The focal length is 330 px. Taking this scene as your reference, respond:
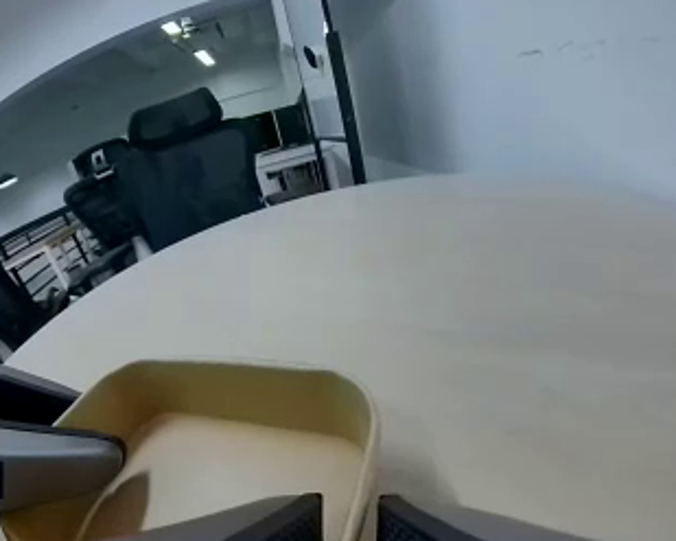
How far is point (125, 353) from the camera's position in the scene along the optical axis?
290 mm

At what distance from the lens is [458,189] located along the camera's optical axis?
561mm

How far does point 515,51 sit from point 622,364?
2.492 feet

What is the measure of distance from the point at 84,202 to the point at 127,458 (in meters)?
1.756

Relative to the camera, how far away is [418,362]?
7.68 inches

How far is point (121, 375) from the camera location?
148 mm

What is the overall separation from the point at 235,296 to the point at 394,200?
335 millimetres

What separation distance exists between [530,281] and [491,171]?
28.55 inches

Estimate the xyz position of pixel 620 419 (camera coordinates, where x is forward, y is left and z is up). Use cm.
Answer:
(11.8, -13.8, -6.7)

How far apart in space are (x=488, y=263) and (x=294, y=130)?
3.919 meters

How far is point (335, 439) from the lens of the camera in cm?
13.1

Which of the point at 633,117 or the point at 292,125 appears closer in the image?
the point at 633,117

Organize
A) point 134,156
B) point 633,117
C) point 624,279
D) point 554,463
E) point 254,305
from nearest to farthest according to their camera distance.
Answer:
point 554,463
point 624,279
point 254,305
point 633,117
point 134,156

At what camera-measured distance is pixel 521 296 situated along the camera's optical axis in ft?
0.766

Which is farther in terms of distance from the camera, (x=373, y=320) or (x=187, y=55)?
(x=187, y=55)

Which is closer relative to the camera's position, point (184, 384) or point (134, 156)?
point (184, 384)

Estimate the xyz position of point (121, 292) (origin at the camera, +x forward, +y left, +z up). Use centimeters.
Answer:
(46.6, 33.7, -2.4)

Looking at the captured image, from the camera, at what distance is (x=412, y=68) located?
3.819 ft

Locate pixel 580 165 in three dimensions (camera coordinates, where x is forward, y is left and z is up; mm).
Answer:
(543, -459, 218)

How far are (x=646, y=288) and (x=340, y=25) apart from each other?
7.644 ft

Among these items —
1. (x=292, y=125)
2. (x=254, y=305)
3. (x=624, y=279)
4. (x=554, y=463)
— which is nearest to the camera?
(x=554, y=463)

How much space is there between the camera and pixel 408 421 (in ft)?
0.509

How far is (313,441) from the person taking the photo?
13.3 cm
